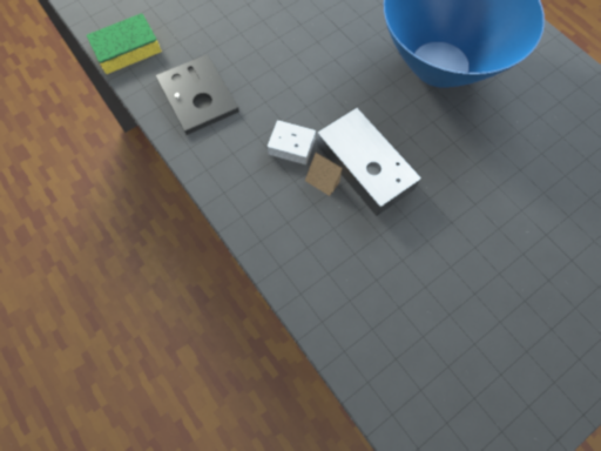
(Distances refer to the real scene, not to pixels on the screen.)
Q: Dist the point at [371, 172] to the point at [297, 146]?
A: roughly 12.6 cm
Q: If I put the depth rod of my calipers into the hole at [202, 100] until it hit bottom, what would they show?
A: roughly 1.2 cm
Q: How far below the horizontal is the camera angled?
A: roughly 69°
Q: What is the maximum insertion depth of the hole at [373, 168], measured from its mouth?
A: roughly 1.6 cm
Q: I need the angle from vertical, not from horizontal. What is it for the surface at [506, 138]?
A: roughly 90°
